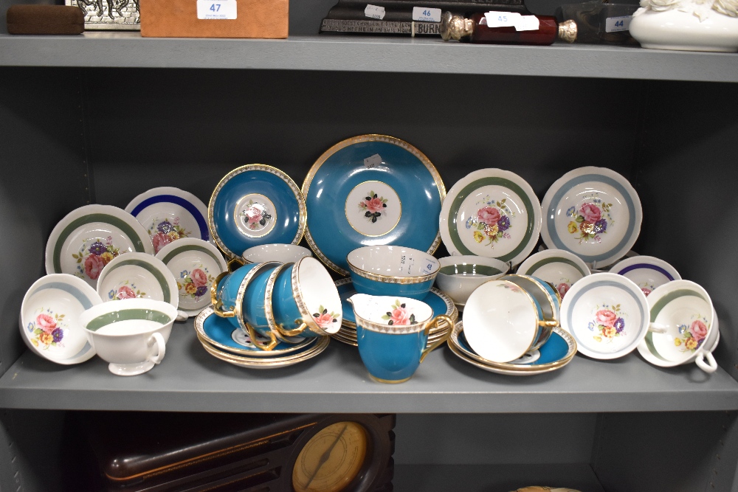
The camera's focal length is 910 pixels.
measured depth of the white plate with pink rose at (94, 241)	1271 mm
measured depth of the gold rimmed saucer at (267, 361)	1129 mm
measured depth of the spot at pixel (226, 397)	1102 mm
